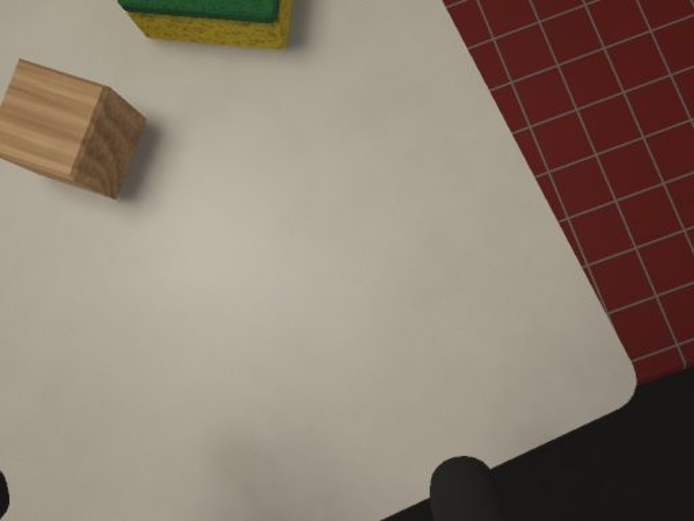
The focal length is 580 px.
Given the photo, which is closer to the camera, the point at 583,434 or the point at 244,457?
the point at 244,457

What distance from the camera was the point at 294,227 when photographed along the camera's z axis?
221 millimetres

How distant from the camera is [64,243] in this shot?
22.6 cm

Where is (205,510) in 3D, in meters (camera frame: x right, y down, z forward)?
(-0.052, 0.092, 0.212)

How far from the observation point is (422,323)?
0.705 feet

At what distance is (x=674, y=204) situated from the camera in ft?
0.704

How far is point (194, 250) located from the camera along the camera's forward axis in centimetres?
22.3

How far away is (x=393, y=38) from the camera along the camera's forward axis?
22.7 centimetres

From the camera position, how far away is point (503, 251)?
0.216 m

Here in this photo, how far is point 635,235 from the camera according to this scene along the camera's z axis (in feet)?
0.702

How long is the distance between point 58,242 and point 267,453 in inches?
4.55

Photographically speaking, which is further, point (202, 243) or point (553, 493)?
point (553, 493)

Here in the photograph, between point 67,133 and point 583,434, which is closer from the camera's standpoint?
point 67,133

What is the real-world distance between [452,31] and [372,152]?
0.057 meters

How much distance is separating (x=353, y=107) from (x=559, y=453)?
2.406ft

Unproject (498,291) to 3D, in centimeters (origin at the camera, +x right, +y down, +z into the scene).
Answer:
(5.6, 1.1, 21.4)

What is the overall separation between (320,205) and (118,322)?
90 mm
